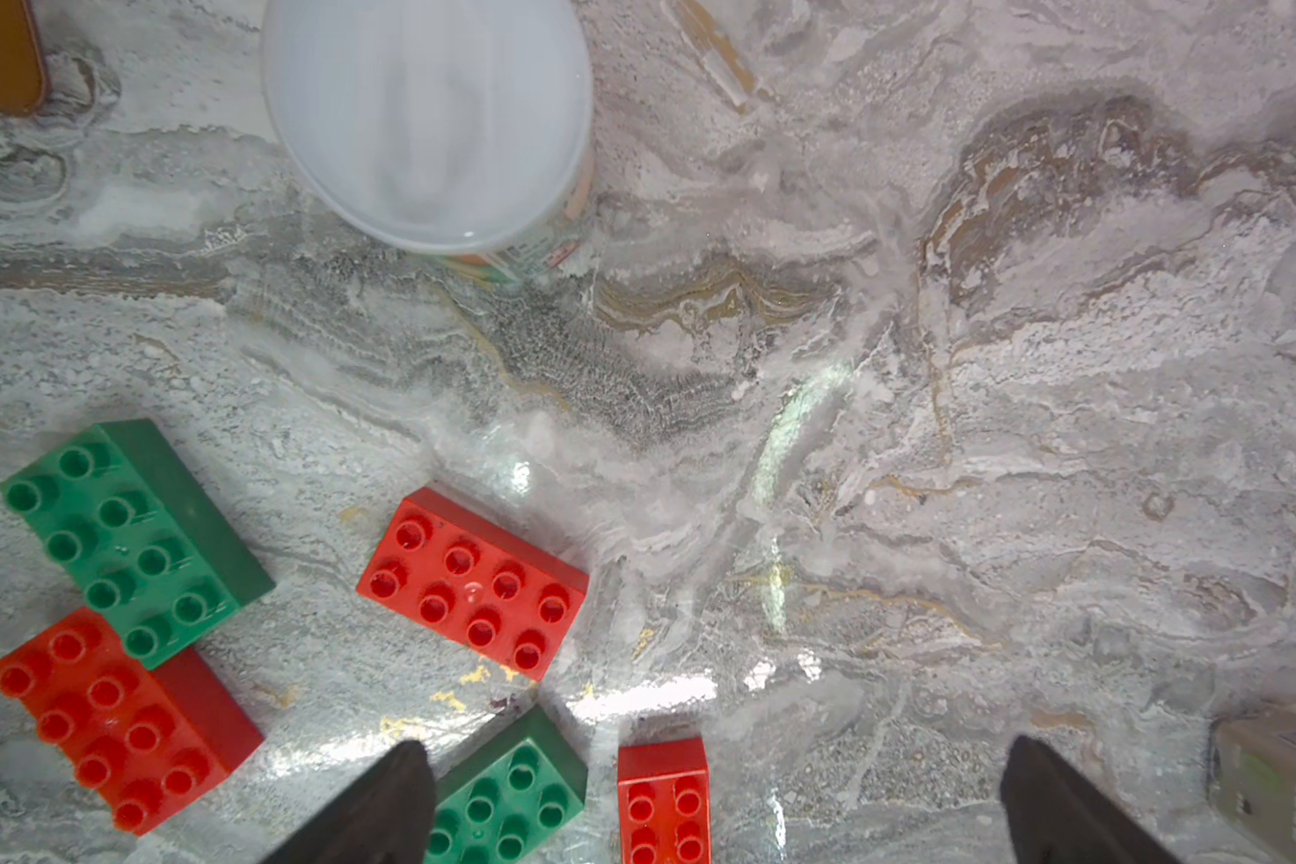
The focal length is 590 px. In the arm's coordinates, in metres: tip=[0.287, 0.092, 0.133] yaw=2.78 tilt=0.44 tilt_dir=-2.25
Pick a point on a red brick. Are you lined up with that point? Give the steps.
Red brick: at (472, 583)
Going straight down, the gripper lands at: (667, 568)
Offset right in the image: about -0.064 m
Offset up in the image: about 0.002 m
Image right, in the arm's axes = (cos(yaw), sin(yaw)) = (cos(2.78), sin(2.78)) = (-0.935, 0.354)
Image up, in the arm's axes = (-sin(yaw), cos(yaw)) = (-0.354, -0.935)
Move = offset right * image right + offset up * image up = -0.064 * (-0.935, 0.354) + 0.002 * (-0.354, -0.935) = (0.059, -0.025) m
Goal = tip + move = (0.287, 0.092) + (0.059, -0.025) = (0.346, 0.067) m
Length of the move = sqrt(0.059^2 + (-0.025)^2) = 0.064 m
Lined up (within 0.02 m)? 0.064 >= 0.02, so no
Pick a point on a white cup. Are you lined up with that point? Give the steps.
White cup: at (424, 77)
Going straight down, the gripper lands at: (667, 568)
Offset right in the image: about -0.057 m
Offset up in the image: about 0.121 m
Image right, in the arm's axes = (cos(yaw), sin(yaw)) = (cos(2.78), sin(2.78)) = (-0.935, 0.354)
Image up, in the arm's axes = (-sin(yaw), cos(yaw)) = (-0.354, -0.935)
Move = offset right * image right + offset up * image up = -0.057 * (-0.935, 0.354) + 0.121 * (-0.354, -0.935) = (0.010, -0.133) m
Goal = tip + move = (0.287, 0.092) + (0.010, -0.133) = (0.297, -0.041) m
Length of the move = sqrt(0.010^2 + (-0.133)^2) = 0.133 m
Lined up (within 0.02 m)? 0.133 >= 0.02, so no
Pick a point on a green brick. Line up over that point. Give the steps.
Green brick: at (498, 811)
Going straight down, the gripper lands at: (667, 568)
Offset right in the image: about -0.057 m
Offset up in the image: about -0.071 m
Image right, in the arm's axes = (cos(yaw), sin(yaw)) = (cos(2.78), sin(2.78)) = (-0.935, 0.354)
Image up, in the arm's axes = (-sin(yaw), cos(yaw)) = (-0.354, -0.935)
Move = offset right * image right + offset up * image up = -0.057 * (-0.935, 0.354) + (-0.071) * (-0.354, -0.935) = (0.078, 0.046) m
Goal = tip + move = (0.287, 0.092) + (0.078, 0.046) = (0.365, 0.138) m
Length of the move = sqrt(0.078^2 + 0.046^2) = 0.091 m
Already lined up (within 0.02 m)? 0.091 >= 0.02, so no
